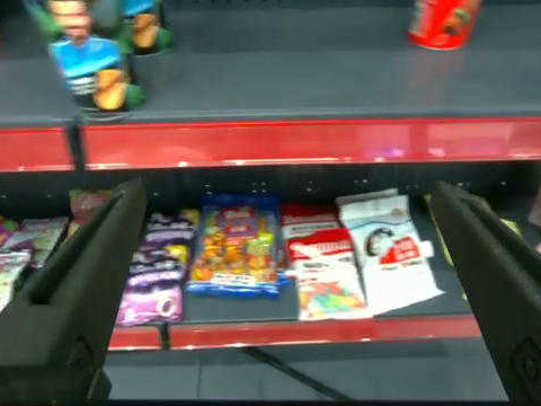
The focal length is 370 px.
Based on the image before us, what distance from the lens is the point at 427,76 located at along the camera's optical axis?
39.6 centimetres

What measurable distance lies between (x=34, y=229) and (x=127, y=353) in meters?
0.419

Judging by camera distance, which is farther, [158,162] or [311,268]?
[311,268]

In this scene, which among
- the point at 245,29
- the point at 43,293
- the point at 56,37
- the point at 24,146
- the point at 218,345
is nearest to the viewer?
the point at 43,293

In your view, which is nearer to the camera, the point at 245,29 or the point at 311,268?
the point at 245,29

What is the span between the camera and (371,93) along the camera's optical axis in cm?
37.1

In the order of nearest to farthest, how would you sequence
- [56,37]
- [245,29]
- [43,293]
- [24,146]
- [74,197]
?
[43,293] < [56,37] < [24,146] < [245,29] < [74,197]

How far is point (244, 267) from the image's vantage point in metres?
0.669

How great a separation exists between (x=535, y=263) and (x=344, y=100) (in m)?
0.294

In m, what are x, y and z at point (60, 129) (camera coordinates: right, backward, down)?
(-0.194, -0.336, -0.068)

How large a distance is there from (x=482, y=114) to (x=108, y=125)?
34.4 cm

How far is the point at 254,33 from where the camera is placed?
48.4 centimetres

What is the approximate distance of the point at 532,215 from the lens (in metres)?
0.791

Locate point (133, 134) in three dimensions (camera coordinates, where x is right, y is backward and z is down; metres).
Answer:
(-0.125, -0.334, -0.062)

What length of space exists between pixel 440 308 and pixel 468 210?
627mm

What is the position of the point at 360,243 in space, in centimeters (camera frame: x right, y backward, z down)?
(16.8, -69.7, 7.7)

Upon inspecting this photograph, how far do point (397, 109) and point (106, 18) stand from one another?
262mm

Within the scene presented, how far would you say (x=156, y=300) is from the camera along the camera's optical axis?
2.093 ft

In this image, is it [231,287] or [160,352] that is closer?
[231,287]

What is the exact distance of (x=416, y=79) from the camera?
0.392 metres

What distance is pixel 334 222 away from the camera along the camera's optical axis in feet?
2.442

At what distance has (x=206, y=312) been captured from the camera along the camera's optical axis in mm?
638

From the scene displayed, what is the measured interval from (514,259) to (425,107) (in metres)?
0.291
